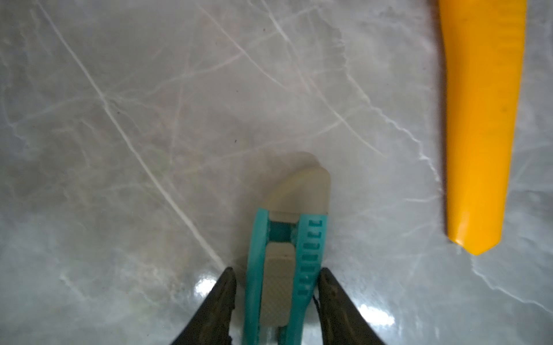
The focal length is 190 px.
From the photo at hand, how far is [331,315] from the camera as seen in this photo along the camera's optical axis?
0.246 ft

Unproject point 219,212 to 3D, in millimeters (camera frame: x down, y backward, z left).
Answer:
(20, -98, 28)

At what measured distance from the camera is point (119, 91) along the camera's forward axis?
0.098m

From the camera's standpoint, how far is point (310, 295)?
8.8 cm

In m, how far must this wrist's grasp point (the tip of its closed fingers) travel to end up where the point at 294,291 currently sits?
0.012

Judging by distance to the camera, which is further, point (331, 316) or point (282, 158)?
point (282, 158)

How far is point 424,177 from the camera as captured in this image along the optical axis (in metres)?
0.099

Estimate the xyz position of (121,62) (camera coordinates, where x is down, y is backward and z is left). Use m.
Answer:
(-0.051, -0.098, 0.078)

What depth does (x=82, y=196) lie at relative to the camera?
0.324ft

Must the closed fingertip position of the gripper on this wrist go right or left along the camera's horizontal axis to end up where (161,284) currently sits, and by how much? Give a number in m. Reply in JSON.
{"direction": "left", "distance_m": 0.058}

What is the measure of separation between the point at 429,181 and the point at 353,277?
0.060 metres

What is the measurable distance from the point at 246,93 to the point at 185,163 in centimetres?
4.6

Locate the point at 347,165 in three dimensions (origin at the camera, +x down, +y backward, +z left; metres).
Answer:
(-0.003, -0.099, -0.037)

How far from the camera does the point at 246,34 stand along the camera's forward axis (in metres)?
0.098

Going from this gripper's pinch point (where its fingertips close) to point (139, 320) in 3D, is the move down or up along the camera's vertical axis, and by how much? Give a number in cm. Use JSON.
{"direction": "down", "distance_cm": 2.2}

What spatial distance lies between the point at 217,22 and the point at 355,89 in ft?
0.253

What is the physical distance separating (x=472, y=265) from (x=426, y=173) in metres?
0.050

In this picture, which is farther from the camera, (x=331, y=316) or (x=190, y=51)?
(x=190, y=51)

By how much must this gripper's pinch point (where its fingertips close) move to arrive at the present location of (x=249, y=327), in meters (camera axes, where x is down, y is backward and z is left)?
(0.015, 0.010, 0.011)

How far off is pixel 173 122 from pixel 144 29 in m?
0.047

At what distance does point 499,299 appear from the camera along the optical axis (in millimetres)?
99

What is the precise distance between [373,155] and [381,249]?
0.045 metres

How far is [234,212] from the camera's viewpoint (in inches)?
3.88

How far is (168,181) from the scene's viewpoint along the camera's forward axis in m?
0.098
